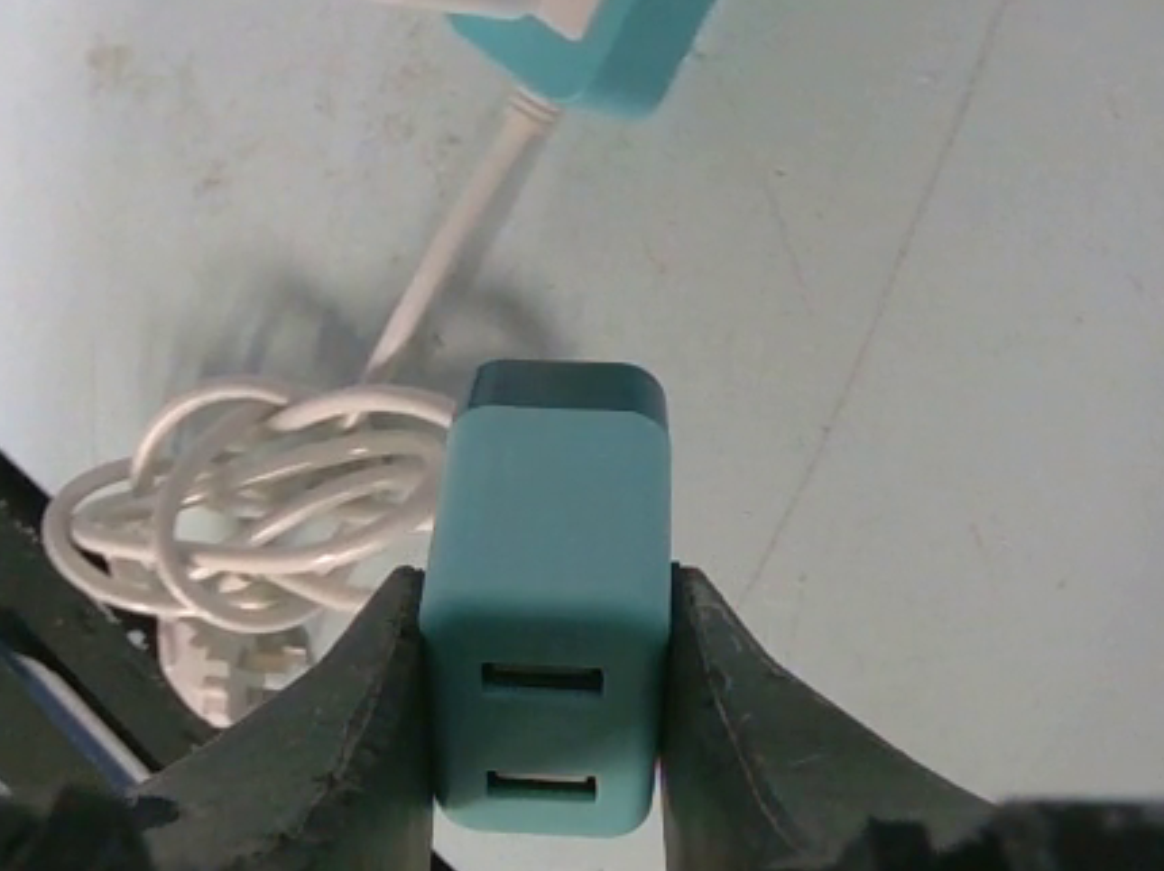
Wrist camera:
A ruler laid along the teal plug block at (x=548, y=580) would read about 2.1 inches.
The teal plug block at (x=548, y=580) measures 1.0 inches across.
